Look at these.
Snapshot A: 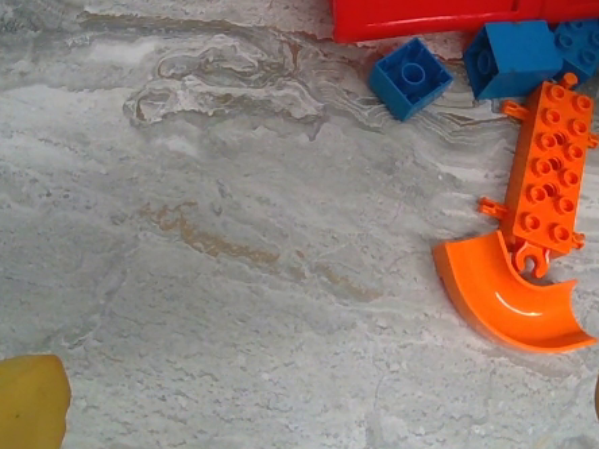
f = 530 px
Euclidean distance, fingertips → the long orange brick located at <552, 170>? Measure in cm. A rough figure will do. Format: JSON {"result_cm": 23}
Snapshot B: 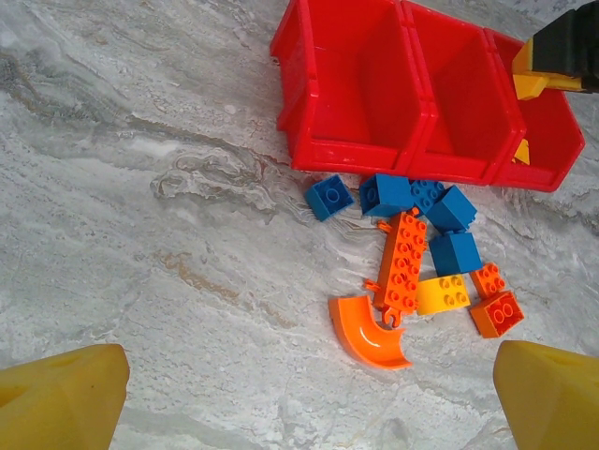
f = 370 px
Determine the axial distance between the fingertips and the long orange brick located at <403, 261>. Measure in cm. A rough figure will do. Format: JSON {"result_cm": 23}
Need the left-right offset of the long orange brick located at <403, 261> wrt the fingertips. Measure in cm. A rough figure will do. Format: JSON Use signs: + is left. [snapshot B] {"left_cm": -9}
